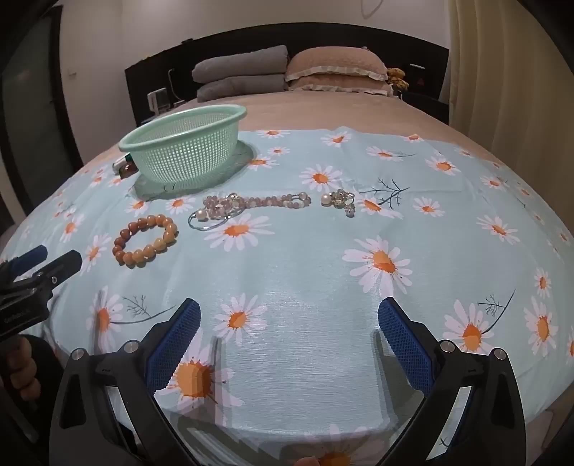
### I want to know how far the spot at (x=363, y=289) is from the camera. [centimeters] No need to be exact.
15 cm

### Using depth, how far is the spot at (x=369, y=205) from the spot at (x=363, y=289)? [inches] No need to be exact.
5 in

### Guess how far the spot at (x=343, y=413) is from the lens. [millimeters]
91 mm

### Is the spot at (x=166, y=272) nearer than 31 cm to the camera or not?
yes

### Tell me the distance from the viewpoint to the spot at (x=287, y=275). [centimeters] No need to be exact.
16 cm

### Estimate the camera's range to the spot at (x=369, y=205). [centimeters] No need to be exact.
23 cm

